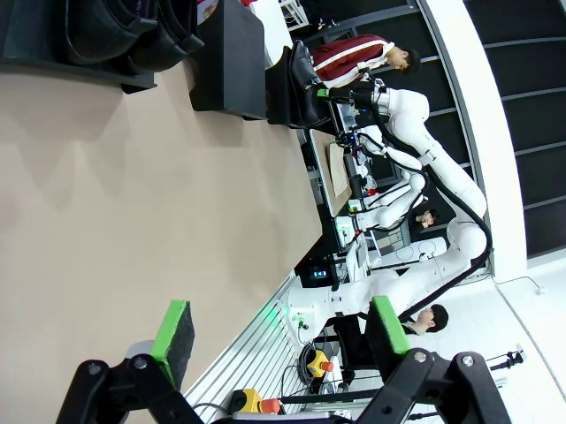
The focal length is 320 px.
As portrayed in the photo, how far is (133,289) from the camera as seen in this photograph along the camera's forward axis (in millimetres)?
341

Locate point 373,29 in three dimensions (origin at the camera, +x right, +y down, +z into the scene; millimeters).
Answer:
(1446, -2979, 4364)

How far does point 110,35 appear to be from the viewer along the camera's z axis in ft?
0.677

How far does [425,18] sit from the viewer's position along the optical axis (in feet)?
12.944

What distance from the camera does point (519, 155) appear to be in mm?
3893

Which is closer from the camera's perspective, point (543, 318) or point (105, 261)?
point (105, 261)

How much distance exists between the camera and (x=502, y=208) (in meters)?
4.174

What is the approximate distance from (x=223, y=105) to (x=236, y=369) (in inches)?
23.61

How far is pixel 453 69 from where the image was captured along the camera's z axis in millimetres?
3946

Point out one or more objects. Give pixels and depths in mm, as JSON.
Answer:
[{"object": "table", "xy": [133, 220], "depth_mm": 367}]

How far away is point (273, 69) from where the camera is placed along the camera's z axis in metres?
0.886

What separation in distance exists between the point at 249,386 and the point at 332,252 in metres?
1.505

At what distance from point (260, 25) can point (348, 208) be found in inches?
87.74

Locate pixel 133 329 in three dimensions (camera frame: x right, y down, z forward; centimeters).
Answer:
(-17.1, 12.9, 32.7)

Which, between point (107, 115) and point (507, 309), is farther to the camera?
point (507, 309)

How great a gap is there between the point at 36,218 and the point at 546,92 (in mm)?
5611

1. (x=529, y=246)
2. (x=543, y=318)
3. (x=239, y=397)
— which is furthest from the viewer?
(x=529, y=246)

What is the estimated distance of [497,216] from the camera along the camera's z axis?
4.231 metres
